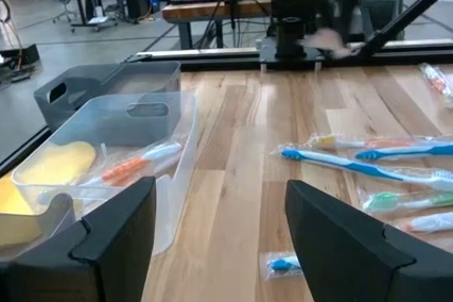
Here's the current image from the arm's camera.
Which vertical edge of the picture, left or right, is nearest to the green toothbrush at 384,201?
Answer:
right
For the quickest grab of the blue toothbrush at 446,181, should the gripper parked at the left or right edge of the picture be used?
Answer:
right
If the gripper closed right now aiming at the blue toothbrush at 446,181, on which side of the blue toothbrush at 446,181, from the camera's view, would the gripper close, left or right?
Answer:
left
